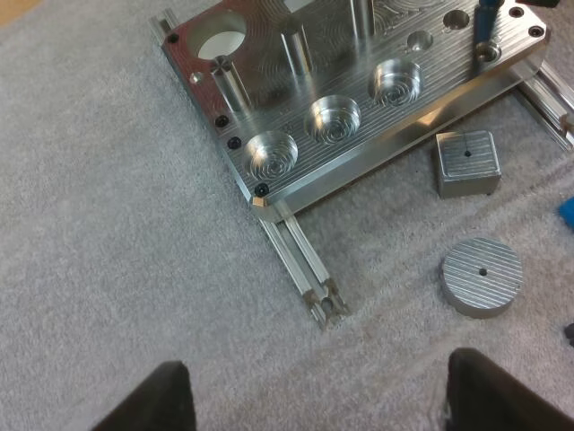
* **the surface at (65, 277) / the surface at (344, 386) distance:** 24.6 centimetres.
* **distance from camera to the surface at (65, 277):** 45.3 centimetres.
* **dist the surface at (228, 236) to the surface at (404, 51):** 19.5 centimetres.
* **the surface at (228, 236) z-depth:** 43.8 centimetres.
